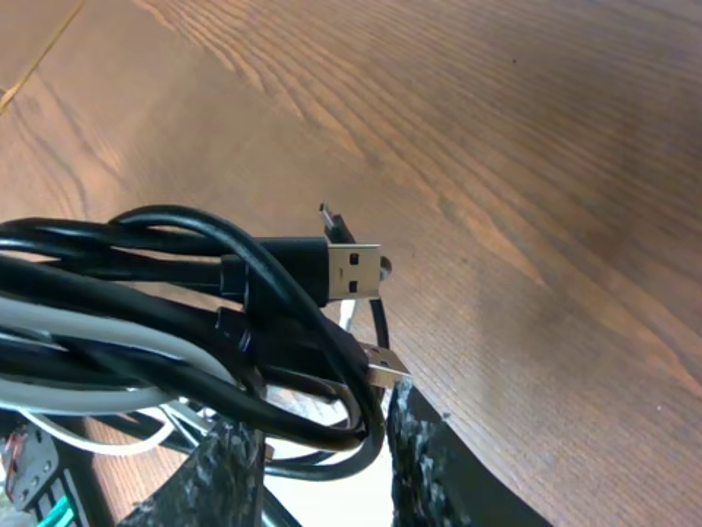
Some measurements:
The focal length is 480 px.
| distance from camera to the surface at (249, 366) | 3.9 in |
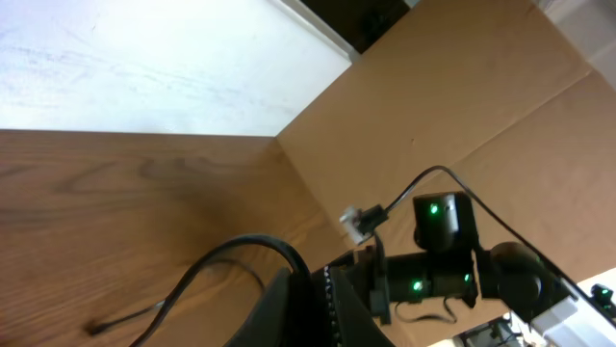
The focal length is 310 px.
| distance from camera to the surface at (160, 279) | 18.8 in |
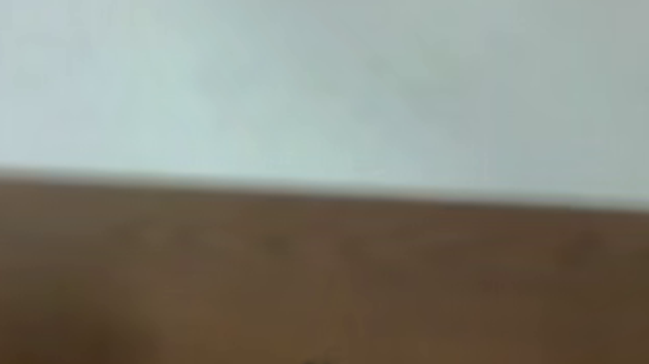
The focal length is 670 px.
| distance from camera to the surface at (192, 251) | 30.6 in |
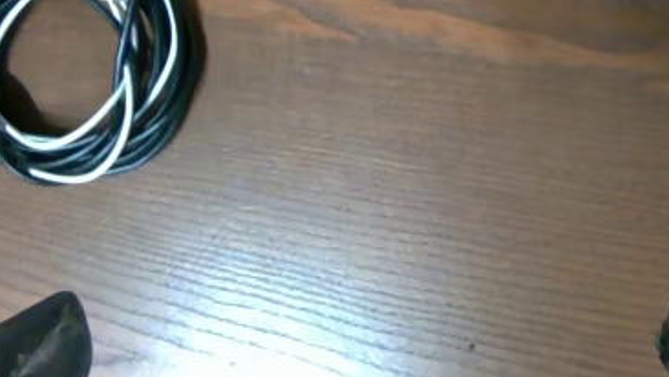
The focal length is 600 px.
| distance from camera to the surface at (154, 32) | 11.5 in |
